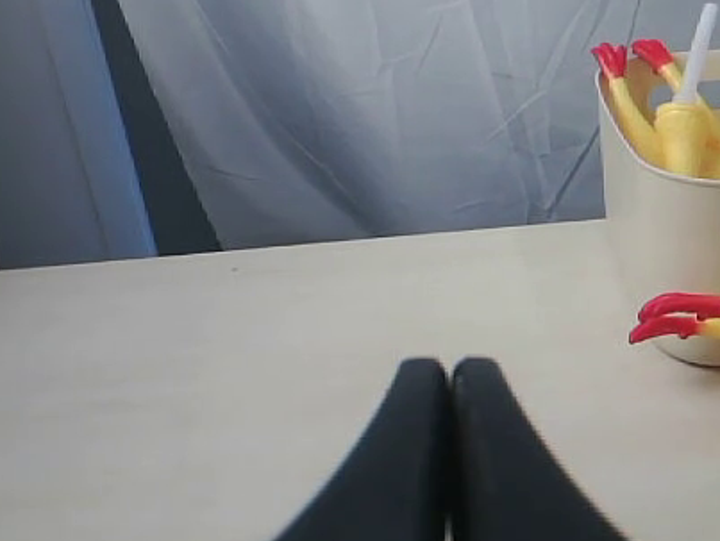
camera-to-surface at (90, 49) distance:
104.4 cm
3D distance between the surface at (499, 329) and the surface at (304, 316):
15.2 cm
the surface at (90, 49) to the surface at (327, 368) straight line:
60.1 cm
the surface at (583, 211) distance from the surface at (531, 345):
36.0 cm
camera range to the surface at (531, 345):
62.3 cm
